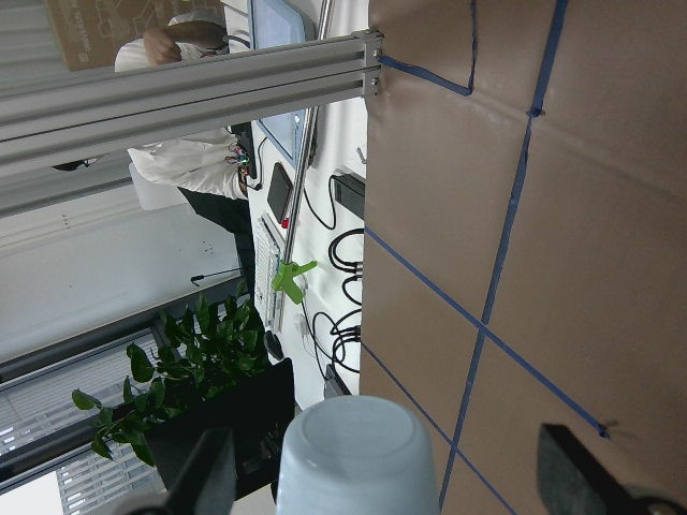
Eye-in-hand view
Q: in the picture how much farther away the point at (264, 462) is than the point at (637, 396)
a. 16.3 centimeters
b. 75.3 centimeters
c. 35.1 centimeters
d. 7.6 centimeters
A: b
Q: How far are the point at (337, 131) and the point at (637, 396) from each other?
a. 60.0 centimeters
b. 116.5 centimeters
A: a
Q: What's the range from the camera to the point at (331, 116)?
a. 39.1 centimeters
b. 84.8 centimeters
c. 18.0 centimeters
d. 183.9 centimeters
A: b
Q: From where this photo was taken, how far away is the point at (571, 98)?
a. 80.4 centimeters
b. 18.0 centimeters
c. 38.1 centimeters
A: c
